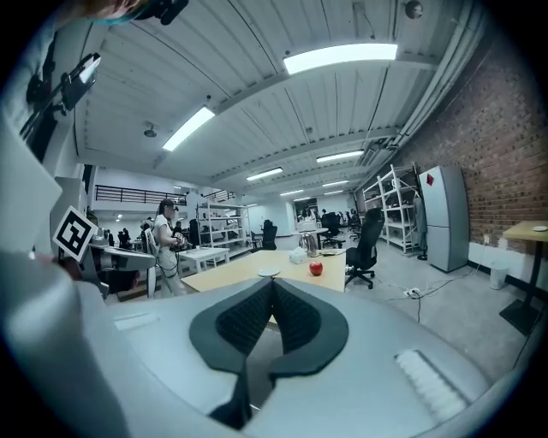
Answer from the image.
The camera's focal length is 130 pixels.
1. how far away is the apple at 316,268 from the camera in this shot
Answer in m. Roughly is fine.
0.67
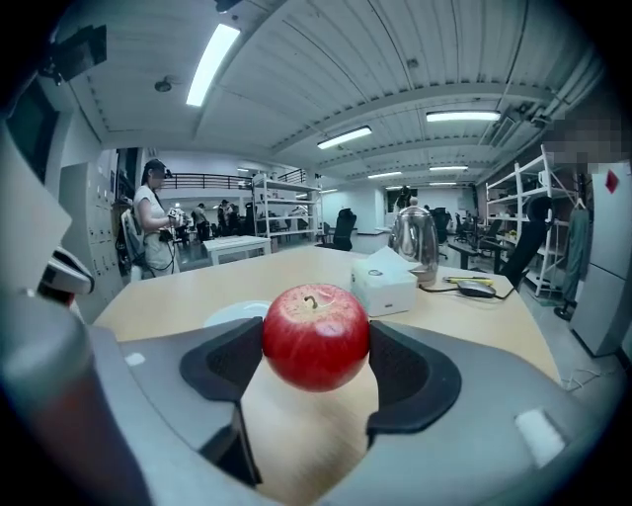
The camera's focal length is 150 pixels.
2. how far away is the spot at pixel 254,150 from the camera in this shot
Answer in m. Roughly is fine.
3.09
